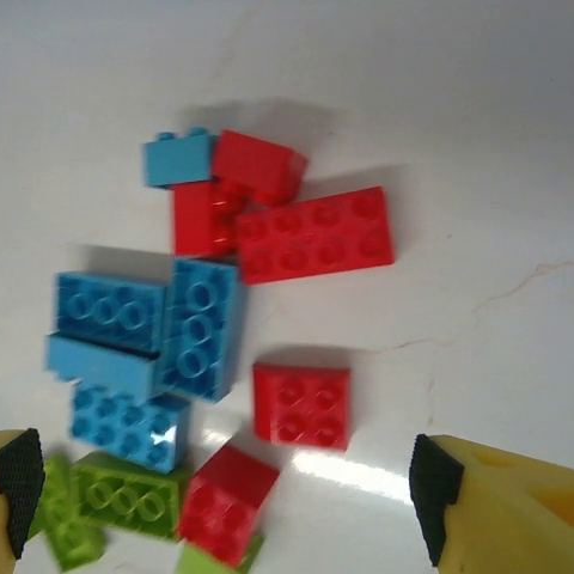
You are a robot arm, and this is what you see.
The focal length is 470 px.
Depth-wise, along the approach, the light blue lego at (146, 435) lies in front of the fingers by 4.3 inches.
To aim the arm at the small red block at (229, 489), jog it 0.1 inches right and 3.9 inches down.
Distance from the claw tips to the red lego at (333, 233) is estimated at 4.8 inches.
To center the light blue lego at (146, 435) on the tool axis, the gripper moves 1.6 inches left and 4.0 inches down.
